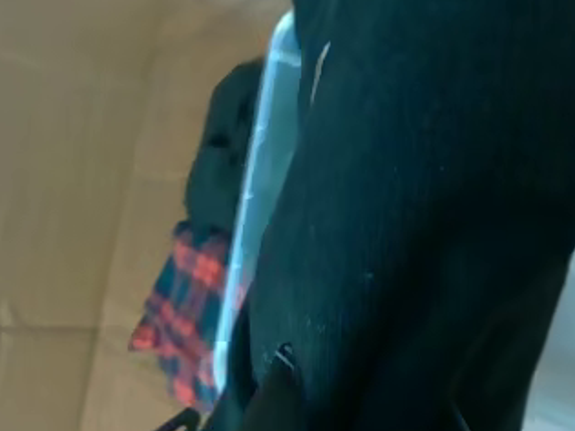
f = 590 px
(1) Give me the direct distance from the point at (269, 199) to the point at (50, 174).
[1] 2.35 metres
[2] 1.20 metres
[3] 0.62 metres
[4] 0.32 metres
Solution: 3
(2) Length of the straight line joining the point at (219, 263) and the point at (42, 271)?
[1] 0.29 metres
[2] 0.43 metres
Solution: 2
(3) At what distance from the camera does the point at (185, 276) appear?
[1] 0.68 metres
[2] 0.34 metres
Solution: 1
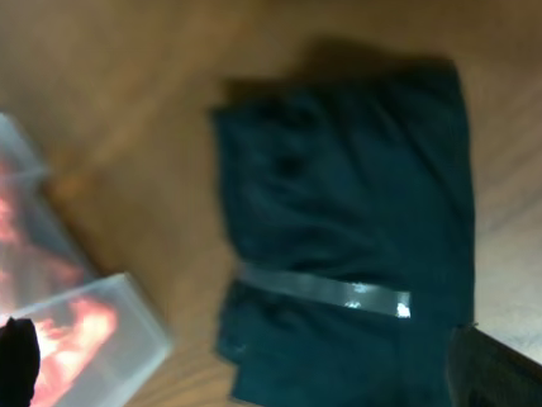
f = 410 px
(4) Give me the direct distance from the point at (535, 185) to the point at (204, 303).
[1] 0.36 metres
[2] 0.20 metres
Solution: 2
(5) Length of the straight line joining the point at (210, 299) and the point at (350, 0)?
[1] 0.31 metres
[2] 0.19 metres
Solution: 2
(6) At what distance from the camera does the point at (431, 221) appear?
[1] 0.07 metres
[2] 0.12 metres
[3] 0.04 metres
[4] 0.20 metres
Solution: 4
